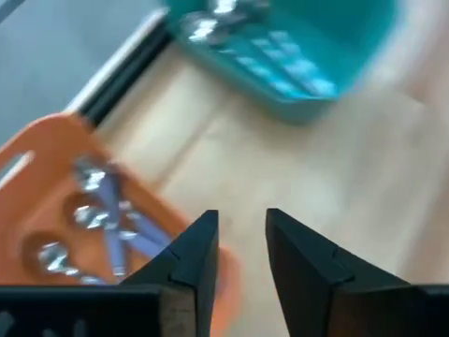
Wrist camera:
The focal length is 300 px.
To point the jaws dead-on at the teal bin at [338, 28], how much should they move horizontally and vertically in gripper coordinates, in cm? right 12.0 / up 9.0
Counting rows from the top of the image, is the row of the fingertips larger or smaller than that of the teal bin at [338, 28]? larger
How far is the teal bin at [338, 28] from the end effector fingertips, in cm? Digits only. 30.5
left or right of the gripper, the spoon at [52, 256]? left
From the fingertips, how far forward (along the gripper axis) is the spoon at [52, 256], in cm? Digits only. 13.1
